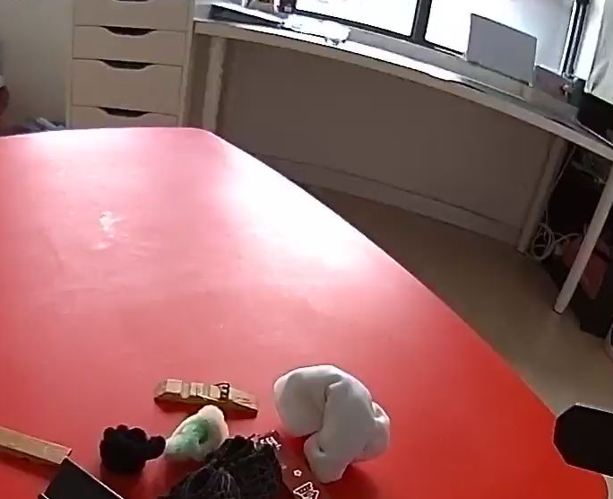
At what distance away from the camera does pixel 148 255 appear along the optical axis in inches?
17.26

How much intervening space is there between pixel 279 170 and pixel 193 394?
6.376 feet

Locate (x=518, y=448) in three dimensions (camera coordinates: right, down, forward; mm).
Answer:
(149, 120, 337)

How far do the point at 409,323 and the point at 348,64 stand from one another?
1.745 meters

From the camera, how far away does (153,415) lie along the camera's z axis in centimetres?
27.9

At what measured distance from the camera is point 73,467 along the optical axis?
215 mm

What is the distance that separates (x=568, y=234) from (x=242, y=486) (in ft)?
6.835

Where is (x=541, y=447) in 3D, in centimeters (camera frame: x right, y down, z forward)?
(17.1, 12.2, 34.5)

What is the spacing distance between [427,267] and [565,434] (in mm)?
1680

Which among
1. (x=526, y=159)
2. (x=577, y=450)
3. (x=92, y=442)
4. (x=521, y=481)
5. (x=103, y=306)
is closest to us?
(x=577, y=450)

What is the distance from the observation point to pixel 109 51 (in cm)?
143.3

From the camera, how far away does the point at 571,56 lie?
6.979 feet

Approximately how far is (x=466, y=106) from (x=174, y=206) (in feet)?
5.824

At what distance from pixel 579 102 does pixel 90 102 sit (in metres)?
1.802

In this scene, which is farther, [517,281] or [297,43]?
[517,281]

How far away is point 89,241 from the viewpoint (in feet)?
1.436

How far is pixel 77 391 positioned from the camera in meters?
0.280

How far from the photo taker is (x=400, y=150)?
84.26 inches

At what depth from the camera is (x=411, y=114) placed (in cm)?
207.8

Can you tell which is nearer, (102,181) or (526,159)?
(102,181)

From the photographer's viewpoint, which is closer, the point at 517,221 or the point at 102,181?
the point at 102,181

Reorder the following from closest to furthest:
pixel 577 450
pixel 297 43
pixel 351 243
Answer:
pixel 577 450, pixel 351 243, pixel 297 43

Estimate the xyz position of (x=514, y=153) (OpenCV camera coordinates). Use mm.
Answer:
(847, -420, 2108)
